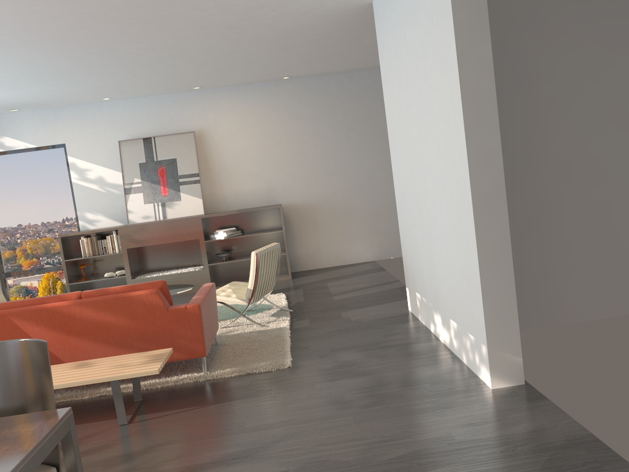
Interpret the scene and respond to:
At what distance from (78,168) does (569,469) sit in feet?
27.1

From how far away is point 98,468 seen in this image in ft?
10.2

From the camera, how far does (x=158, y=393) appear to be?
4.20m

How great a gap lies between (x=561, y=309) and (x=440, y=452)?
2.31 m

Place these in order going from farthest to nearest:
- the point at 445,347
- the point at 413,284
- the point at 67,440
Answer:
1. the point at 413,284
2. the point at 445,347
3. the point at 67,440

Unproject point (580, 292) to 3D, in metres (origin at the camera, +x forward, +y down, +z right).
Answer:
(4.56, 0.52, 2.23)

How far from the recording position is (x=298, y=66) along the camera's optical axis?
7.99 metres

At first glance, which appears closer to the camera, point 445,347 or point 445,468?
point 445,468

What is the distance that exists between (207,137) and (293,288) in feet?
9.76

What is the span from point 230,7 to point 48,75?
9.52 feet

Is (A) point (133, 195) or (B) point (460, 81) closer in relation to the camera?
(B) point (460, 81)

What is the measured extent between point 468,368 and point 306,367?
1261 mm

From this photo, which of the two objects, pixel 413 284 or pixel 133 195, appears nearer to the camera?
pixel 413 284

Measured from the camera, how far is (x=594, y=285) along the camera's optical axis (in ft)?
15.0

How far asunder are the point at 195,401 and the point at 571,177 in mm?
3451

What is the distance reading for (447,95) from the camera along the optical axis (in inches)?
140

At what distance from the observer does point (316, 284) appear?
7.75 metres

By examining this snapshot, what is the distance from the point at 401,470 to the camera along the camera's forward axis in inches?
106

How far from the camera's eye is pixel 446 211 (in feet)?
12.8

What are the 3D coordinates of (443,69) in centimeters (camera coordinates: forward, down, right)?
(356, -106, 85)

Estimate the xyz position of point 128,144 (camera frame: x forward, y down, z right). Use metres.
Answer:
(8.64, -1.38, -2.96)

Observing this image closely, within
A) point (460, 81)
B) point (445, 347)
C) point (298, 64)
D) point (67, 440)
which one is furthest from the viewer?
point (298, 64)

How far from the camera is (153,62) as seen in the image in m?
6.65
